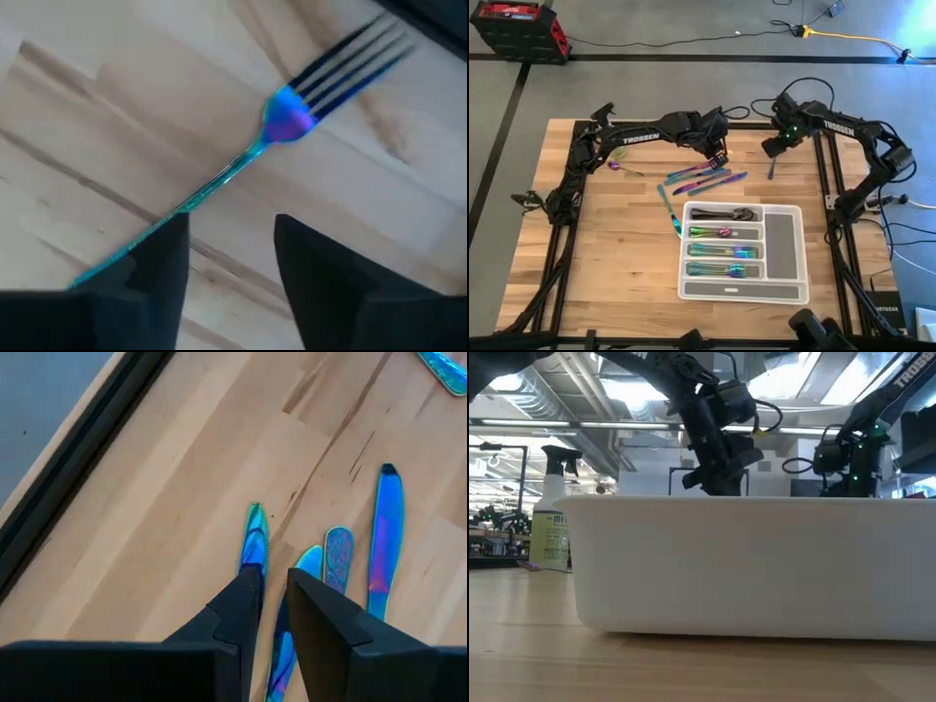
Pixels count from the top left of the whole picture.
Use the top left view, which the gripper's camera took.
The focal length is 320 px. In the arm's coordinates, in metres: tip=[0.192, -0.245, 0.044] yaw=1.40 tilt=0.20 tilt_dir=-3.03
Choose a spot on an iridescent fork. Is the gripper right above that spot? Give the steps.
Iridescent fork: at (285, 123)
Where the gripper would land: (231, 192)
Error right in the picture ~ 0.026 m
Error up in the picture ~ 0.035 m
Picture right, in the arm's axes = (cos(yaw), sin(yaw)) = (cos(1.40), sin(1.40)) = (0.170, 0.985)
Picture up, in the arm's axes = (-sin(yaw), cos(yaw)) = (-0.985, 0.170)
Move = error right * picture right + error up * picture up = 0.026 * (0.170, 0.985) + 0.035 * (-0.985, 0.170) = (-0.030, 0.032) m
New position = tip + move = (0.192, -0.245) + (-0.030, 0.032) = (0.162, -0.213) m
Length of the move = sqrt((-0.030)**2 + 0.032**2) = 0.044 m
Lined up (within 0.02 m)? 0.044 >= 0.02, so no
